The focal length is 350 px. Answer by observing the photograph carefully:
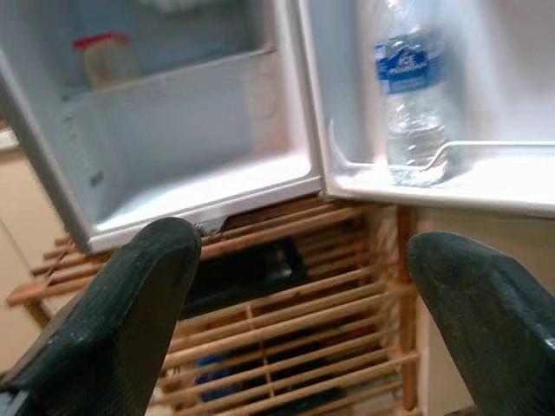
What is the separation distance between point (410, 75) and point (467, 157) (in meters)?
0.113

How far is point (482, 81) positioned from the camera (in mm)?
332

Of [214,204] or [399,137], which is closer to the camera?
[399,137]

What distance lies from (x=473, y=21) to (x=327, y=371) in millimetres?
667

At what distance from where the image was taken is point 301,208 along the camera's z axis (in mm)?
550

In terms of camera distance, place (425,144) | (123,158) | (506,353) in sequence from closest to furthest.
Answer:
(506,353) < (425,144) < (123,158)

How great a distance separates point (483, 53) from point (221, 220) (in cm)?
38.6

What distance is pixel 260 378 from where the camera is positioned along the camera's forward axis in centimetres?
75.6

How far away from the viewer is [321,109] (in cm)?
37.8

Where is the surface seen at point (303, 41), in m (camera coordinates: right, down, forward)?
(0.023, -0.172, 0.359)

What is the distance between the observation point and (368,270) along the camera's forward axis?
25.71 inches

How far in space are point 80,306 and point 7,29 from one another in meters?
0.541

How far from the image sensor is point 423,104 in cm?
32.0

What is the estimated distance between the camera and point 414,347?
68.9cm

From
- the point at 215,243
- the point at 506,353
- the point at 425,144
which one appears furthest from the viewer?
the point at 215,243

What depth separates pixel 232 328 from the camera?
59.8 cm

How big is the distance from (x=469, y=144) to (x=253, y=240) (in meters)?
0.292

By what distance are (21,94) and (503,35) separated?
1.747 feet

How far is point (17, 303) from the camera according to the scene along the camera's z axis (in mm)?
464

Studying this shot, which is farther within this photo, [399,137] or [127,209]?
[127,209]

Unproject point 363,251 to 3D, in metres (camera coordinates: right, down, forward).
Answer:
(0.165, 0.087, 0.698)

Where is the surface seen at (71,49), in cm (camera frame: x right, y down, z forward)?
(-35.7, -27.1, 59.1)

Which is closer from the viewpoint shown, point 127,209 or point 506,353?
point 506,353
